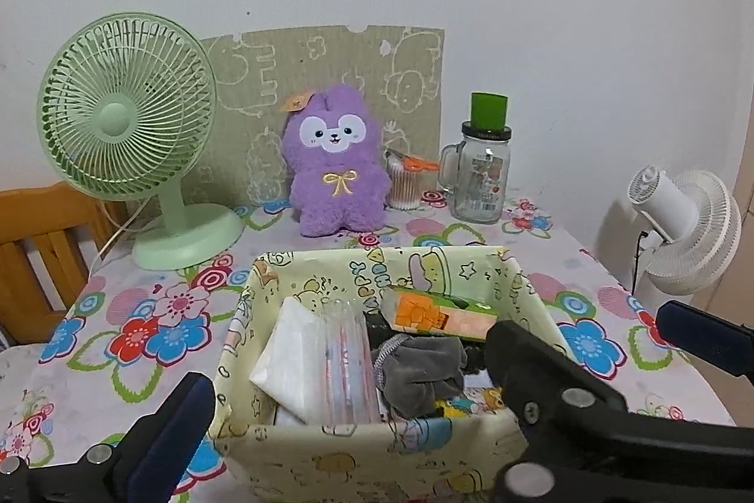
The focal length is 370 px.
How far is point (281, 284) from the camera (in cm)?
27.1
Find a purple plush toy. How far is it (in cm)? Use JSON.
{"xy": [331, 139], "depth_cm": 47.2}
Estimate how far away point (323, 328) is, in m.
0.26
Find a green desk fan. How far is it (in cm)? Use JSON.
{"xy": [127, 96], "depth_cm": 27.9}
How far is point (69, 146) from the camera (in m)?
0.29
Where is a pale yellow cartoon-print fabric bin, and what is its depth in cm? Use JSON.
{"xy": [419, 457], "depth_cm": 16.0}
